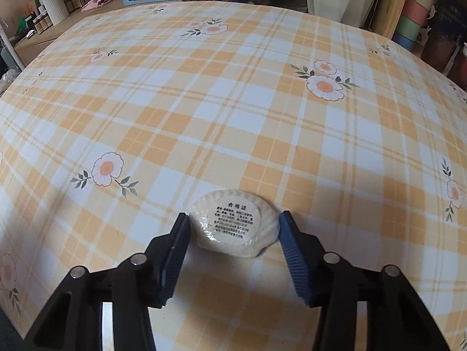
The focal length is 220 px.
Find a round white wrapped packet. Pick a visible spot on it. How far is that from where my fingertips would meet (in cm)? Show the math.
Where the fingertips would meet: pixel (236, 224), depth: about 12.9 cm
Round white wrapped packet: pixel (234, 226), depth: about 11.6 cm
Forward = object depth - fingertip depth = 11.6 - 12.9 = -1.3 cm
Right of the fingertips: about -0.1 cm
Down from the fingertips: about -0.3 cm
Straight-line distance = sqrt(forward^2 + right^2 + down^2) = sqrt((-1.3)^2 + (-0.1)^2 + (-0.3)^2) = 1.3 cm
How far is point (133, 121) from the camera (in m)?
0.172
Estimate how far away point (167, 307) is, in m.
0.102
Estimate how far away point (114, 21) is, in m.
0.329
